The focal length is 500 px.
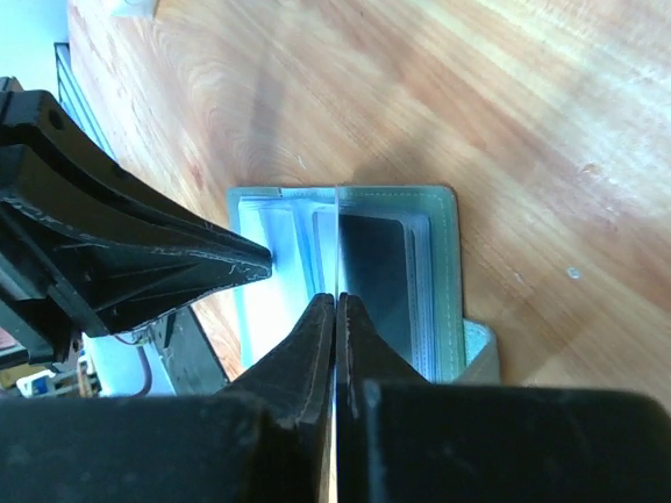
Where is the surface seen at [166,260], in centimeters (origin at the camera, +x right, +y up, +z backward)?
(-7.3, -0.4, -21.5)

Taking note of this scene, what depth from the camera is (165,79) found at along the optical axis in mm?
330

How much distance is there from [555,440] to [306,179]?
0.193 m

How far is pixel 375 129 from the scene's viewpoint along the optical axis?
0.573 ft

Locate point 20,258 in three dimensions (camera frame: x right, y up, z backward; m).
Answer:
(-0.108, -0.002, -0.169)

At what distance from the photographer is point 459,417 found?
3.3 centimetres

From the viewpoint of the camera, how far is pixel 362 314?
0.121 m

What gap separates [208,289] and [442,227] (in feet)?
0.423

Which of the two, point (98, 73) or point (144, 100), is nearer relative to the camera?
point (144, 100)

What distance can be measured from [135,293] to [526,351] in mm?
159

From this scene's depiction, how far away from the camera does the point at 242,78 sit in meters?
0.244

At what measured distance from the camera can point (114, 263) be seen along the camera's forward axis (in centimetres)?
20.8

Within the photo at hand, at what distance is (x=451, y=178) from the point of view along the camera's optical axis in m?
0.152

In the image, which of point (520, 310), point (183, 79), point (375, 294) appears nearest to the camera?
point (520, 310)

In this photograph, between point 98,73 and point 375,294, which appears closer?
point 375,294

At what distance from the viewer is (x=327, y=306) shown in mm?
129

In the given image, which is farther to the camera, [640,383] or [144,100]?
[144,100]

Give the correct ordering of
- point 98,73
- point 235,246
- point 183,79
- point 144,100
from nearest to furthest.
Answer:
point 235,246, point 183,79, point 144,100, point 98,73

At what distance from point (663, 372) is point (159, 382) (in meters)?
0.474

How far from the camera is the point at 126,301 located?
0.754ft

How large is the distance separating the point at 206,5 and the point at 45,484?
0.273 m

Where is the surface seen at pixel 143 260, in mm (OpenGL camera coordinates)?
(-81, -4, -211)

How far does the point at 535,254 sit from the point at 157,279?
0.511 feet
